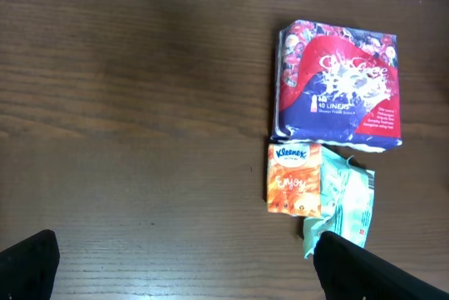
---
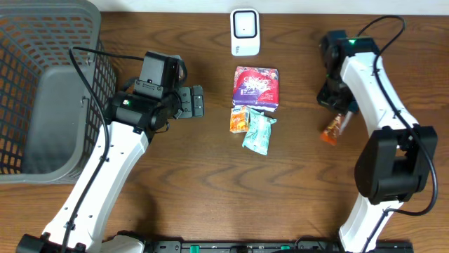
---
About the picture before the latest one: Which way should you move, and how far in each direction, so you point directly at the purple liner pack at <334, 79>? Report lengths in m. right 0.147m, up 0.019m
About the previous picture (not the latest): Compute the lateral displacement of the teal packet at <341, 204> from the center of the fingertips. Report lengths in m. right 0.167m
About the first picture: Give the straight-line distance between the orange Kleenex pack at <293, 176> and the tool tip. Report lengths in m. approximately 0.216m
